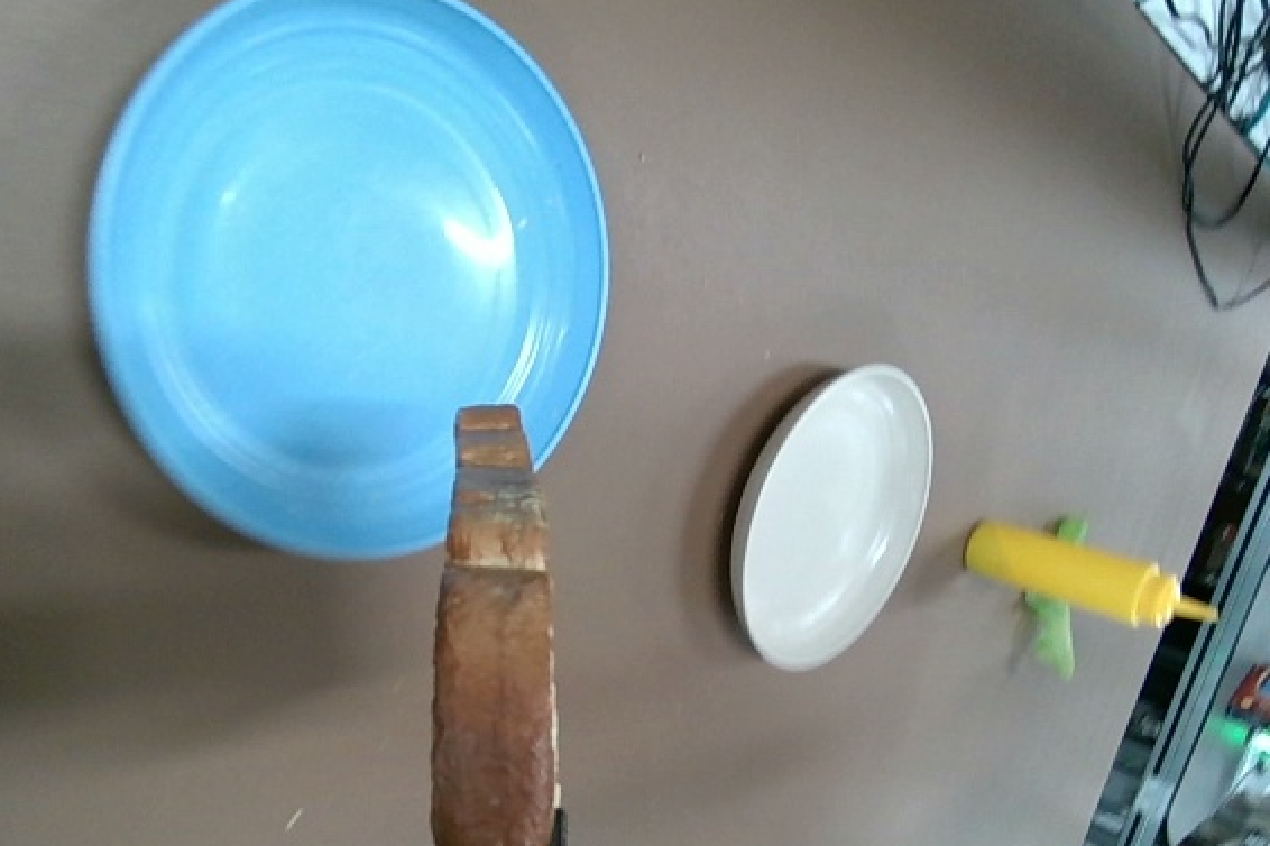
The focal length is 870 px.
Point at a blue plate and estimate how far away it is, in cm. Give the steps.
Position in the image: (351, 223)
Endpoints: (90, 270), (606, 270)
Size in pixels = 606 − 90 = 516 px
Real size ≈ 19.9 cm
Depth = focal length × real size ÷ size in pixels = 870 × 19.9 ÷ 516 = 33.6 cm
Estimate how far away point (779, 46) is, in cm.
43.3
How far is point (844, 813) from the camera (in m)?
0.76
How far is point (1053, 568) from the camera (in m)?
0.70
